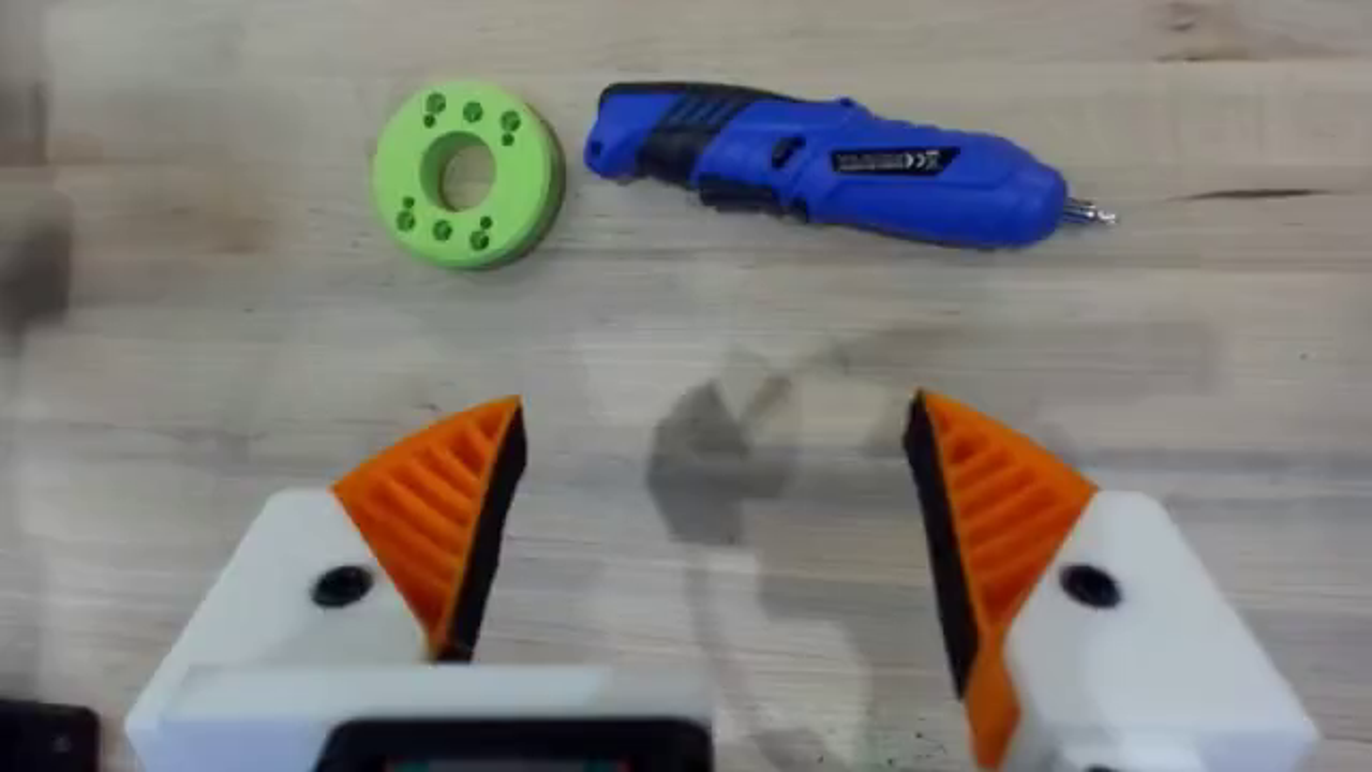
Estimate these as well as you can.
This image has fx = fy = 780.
Can you estimate how long the screwdriver is? (in cm)
The longest measurement of the screwdriver is around 22.0 centimeters.
Tell me how wide the screwdriver is. (in cm)
The true width of the screwdriver is 4.8 centimeters.
Estimate how far from the lens the screwdriver is. (in cm)
The range from the camera to the screwdriver is 32.0 centimeters.
